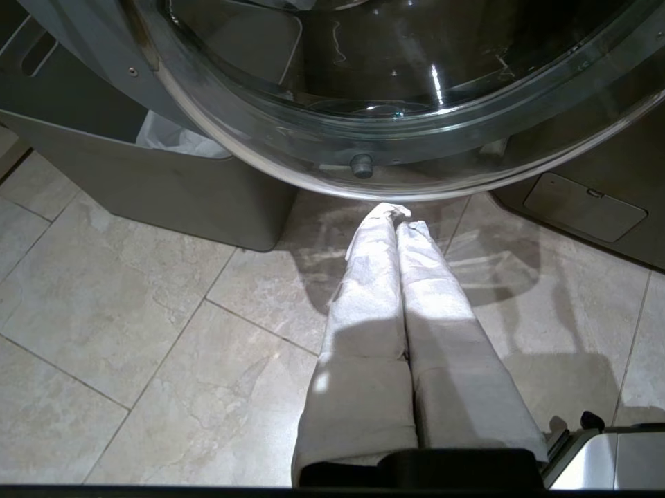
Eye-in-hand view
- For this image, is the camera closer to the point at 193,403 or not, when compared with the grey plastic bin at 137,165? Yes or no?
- no
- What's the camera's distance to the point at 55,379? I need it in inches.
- 29.7 inches
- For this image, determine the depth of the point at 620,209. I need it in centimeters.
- 66.6 centimeters
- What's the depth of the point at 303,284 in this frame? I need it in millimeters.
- 783 millimeters
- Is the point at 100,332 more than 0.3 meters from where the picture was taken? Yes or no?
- yes
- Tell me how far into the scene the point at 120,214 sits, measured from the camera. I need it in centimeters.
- 84.5 centimeters
